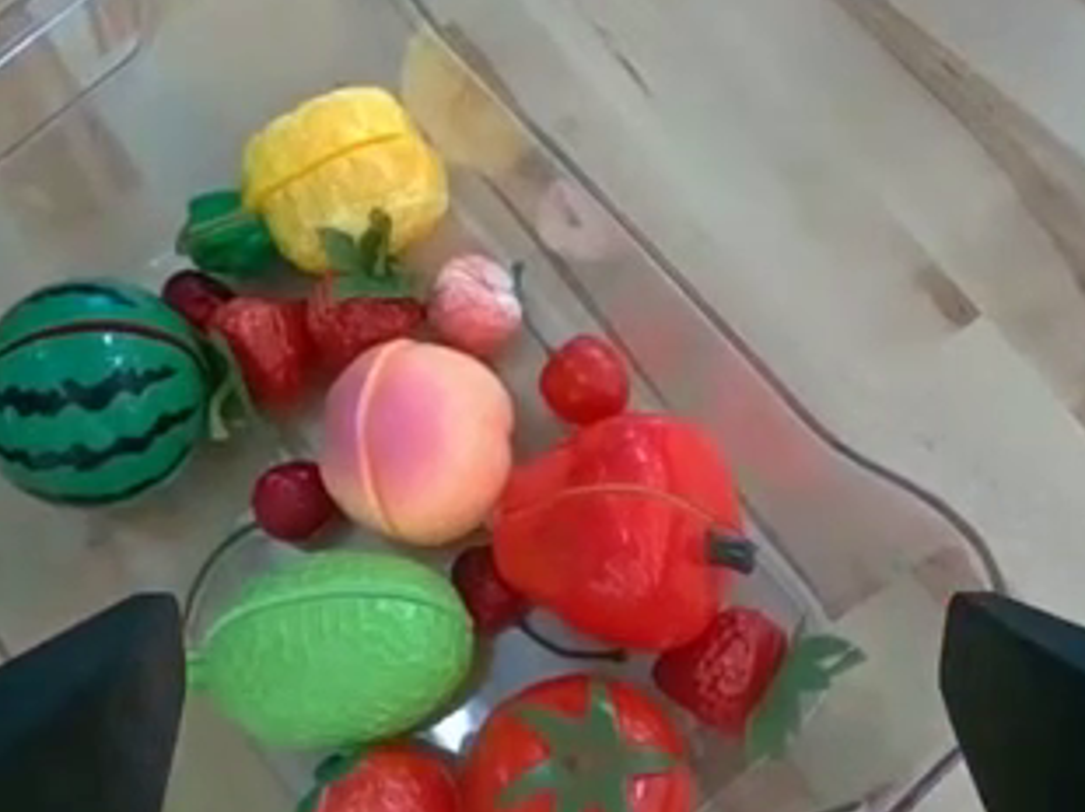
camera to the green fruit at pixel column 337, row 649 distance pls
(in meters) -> ~0.278 m.
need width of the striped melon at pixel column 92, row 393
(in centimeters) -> ~6.2 cm.
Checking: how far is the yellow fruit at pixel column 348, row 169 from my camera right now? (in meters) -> ~0.308 m.
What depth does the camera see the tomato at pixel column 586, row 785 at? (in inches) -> ~10.3 in.
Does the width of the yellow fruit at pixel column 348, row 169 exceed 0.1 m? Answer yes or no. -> No.
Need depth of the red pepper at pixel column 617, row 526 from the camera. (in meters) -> ~0.269 m.
